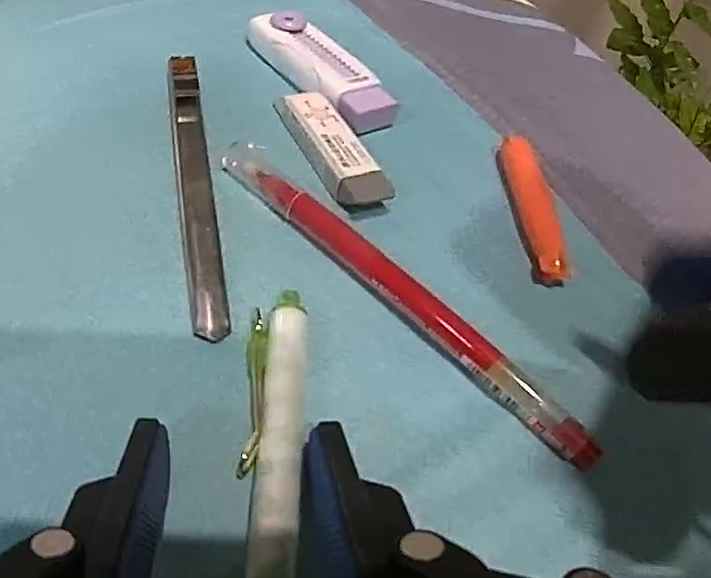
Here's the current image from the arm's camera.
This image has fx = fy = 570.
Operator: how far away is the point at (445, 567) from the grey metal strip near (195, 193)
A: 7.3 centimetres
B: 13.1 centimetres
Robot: B: 13.1 centimetres
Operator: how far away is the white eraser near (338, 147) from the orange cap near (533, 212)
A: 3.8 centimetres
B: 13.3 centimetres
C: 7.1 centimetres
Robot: C: 7.1 centimetres
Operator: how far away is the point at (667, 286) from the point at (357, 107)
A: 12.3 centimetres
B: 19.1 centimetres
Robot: A: 12.3 centimetres
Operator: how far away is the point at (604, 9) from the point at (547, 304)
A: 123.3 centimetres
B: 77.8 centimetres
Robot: B: 77.8 centimetres
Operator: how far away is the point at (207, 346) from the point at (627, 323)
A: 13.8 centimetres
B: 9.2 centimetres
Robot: A: 13.8 centimetres
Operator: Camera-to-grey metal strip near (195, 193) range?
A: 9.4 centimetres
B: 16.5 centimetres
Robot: B: 16.5 centimetres
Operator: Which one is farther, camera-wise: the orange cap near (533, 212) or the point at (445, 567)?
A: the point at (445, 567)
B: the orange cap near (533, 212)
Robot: B: the orange cap near (533, 212)
